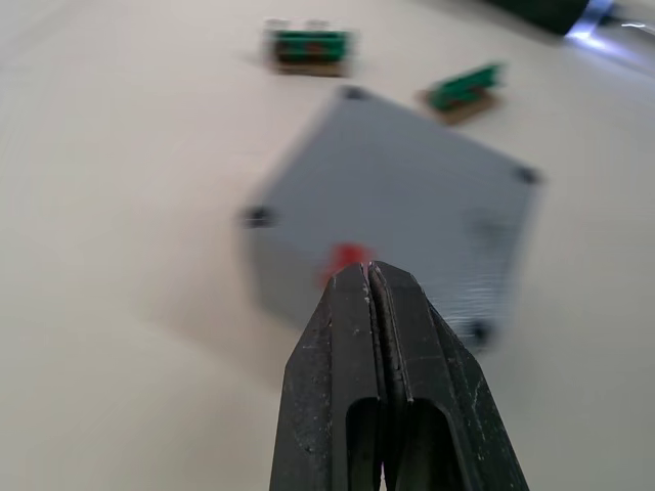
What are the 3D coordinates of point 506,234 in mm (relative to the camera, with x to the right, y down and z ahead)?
(53, -3, 120)

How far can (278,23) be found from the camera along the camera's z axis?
0.811 feet

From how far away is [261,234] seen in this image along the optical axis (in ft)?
0.364

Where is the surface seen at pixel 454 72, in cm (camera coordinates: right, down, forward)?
(7.7, -10.6, 24.5)

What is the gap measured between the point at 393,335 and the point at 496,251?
0.211ft

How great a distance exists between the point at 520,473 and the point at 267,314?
0.365 feet

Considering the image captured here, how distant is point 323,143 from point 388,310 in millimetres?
74

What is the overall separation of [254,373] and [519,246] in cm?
9.7

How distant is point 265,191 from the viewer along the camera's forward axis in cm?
11.8

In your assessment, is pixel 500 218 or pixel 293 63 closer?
pixel 500 218

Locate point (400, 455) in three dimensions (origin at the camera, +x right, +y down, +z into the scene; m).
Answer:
(0.011, 0.033, 0.062)

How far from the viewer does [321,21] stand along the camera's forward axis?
0.252m

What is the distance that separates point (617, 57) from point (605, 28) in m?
0.035

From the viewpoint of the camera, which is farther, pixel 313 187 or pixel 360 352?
pixel 313 187

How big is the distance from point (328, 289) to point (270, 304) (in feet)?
0.240

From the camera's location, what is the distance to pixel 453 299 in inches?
4.21

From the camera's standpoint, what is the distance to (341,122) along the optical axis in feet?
0.442

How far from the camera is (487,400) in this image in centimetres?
6.0

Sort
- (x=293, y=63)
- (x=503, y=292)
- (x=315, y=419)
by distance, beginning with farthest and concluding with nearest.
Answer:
(x=293, y=63)
(x=503, y=292)
(x=315, y=419)

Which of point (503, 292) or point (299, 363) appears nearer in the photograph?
point (299, 363)

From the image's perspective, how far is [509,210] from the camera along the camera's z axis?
0.125 metres

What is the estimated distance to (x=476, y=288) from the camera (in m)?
0.109

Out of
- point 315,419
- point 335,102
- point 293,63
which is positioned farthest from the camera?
point 293,63
